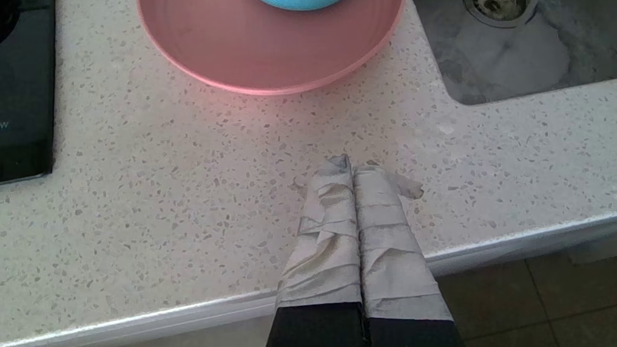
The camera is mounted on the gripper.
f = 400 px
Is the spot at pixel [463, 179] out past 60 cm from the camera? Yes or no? No.
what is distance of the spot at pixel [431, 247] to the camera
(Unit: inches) 9.8 in.
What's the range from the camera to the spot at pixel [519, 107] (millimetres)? 286 mm.
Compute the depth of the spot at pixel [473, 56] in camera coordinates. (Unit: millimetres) 303 mm.
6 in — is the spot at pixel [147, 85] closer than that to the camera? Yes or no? No.
